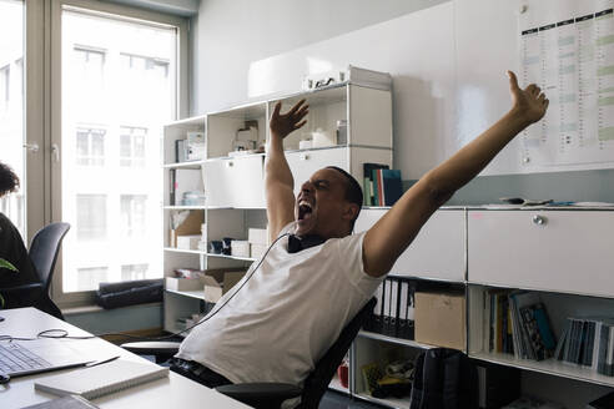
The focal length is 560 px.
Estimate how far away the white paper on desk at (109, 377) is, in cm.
122.0
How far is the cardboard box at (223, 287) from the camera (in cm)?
399.8
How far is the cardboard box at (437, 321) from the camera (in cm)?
271.3
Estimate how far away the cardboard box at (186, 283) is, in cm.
453.5
